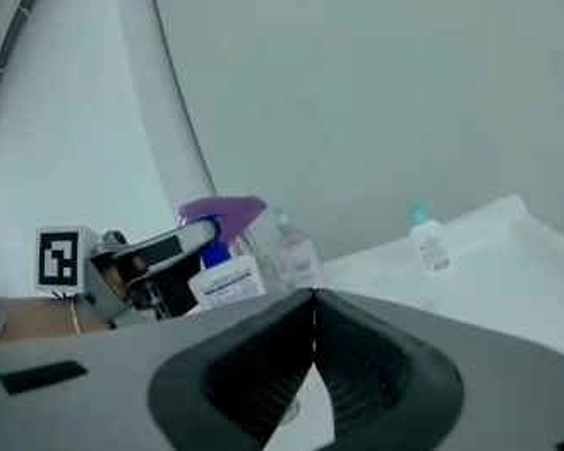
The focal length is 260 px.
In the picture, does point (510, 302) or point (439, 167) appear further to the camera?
point (439, 167)

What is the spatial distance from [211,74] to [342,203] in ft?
1.91

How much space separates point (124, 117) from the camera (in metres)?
0.70

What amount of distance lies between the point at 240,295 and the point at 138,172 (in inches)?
24.97

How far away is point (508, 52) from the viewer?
1.317 feet

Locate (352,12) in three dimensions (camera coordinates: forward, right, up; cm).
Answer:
(51.5, 17.3, 55.4)

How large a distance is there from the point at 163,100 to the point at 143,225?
1.314 feet

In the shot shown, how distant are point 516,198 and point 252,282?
46.6cm

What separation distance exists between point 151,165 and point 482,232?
2.627 feet

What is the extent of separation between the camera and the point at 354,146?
0.64 meters

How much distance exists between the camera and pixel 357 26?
0.52m

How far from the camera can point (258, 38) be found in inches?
25.20

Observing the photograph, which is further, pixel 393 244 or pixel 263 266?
pixel 393 244

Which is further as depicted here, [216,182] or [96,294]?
[216,182]

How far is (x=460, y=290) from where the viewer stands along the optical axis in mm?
324

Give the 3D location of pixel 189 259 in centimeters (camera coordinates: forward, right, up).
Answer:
(28.0, -9.8, -3.8)

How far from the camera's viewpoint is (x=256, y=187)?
2.610 ft

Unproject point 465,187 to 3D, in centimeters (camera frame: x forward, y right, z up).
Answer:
(56.8, 47.4, 8.0)

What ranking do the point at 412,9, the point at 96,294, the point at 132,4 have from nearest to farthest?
the point at 96,294 < the point at 412,9 < the point at 132,4

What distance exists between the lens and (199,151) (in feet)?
2.76

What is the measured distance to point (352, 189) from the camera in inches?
26.92

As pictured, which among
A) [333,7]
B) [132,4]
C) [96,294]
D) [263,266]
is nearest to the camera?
[96,294]

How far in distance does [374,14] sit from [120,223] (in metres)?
1.00
